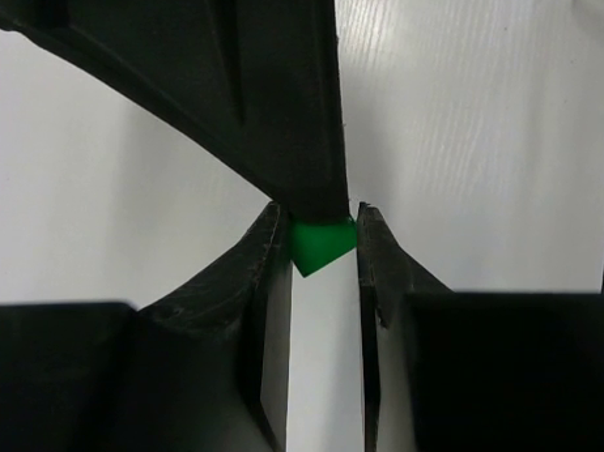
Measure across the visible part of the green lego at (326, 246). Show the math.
Physical size ≈ 1.4 cm
Opposite edges: (289, 250), (355, 244)
Apparent size = sqrt((355 - 289)^2 + (250 - 244)^2) = 66 px
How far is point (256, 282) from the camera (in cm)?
8.9
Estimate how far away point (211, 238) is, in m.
0.347
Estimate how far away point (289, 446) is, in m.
0.084
